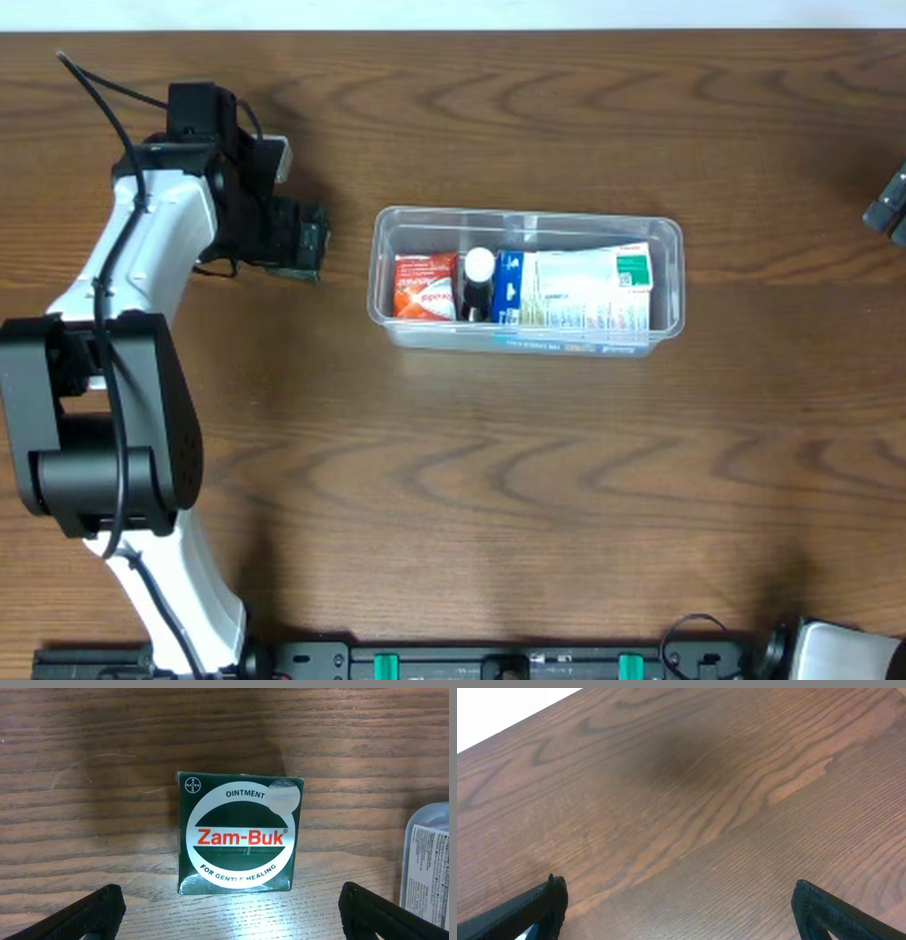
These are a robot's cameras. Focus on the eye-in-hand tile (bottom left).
Operator: Give the up/down error between the gripper's forward axis and the dark green Zam-Buk ointment box @ (239,833), measured in the wrist camera view. Measure in mm.
Robot: Shift 14 mm up to line up.
Operator: How far across, left or right, is the dark green Zam-Buk ointment box @ (239,833) from the jaws? Measure in mm.
Robot: About 7 mm right.
Operator: If we only count the gripper's forward direction, how far is the dark green Zam-Buk ointment box @ (239,833) from the fingertips? Measure in mm.
Robot: 26 mm along the approach axis.
